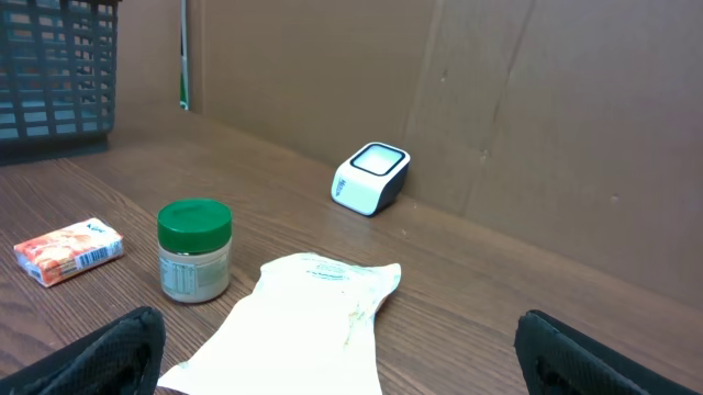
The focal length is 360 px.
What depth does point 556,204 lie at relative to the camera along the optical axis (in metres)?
0.549

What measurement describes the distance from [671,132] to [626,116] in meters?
0.052

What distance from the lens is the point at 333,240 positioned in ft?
1.615

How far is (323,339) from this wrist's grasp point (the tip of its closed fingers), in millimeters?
217

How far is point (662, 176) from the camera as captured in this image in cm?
46.9

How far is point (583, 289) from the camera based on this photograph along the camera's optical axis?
485 mm

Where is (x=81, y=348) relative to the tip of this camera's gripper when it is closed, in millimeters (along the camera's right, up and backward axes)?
(-50, 6, 28)

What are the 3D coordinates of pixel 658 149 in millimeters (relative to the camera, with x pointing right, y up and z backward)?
(408, 61, -464)

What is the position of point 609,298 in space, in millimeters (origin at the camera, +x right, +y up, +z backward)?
(350, -138, -473)

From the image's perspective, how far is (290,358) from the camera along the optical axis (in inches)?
11.03

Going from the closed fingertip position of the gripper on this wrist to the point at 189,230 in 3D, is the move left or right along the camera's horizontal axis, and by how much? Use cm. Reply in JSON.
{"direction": "left", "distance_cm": 13.9}

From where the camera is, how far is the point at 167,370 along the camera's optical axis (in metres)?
0.278

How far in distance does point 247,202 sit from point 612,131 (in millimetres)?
534

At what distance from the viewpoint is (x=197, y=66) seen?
3.275ft

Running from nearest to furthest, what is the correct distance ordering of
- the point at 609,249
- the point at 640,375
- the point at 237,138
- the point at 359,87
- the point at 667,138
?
the point at 640,375 → the point at 667,138 → the point at 609,249 → the point at 359,87 → the point at 237,138

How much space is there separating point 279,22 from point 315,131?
0.251 meters

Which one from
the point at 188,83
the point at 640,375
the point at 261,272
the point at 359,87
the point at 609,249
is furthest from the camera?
the point at 188,83

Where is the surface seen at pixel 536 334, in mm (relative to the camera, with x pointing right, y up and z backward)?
(47, -35, -88)

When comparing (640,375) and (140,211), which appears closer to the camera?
(640,375)

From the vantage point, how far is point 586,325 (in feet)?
1.360

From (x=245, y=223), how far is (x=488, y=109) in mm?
414

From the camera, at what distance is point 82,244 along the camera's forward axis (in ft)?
1.185

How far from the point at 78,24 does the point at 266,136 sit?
0.427 metres

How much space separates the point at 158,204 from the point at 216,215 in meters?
0.219

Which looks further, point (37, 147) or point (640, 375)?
point (37, 147)

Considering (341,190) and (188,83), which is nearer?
(341,190)

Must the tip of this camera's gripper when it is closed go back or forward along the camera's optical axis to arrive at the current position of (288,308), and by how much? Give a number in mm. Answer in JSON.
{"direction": "forward", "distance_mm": 229}
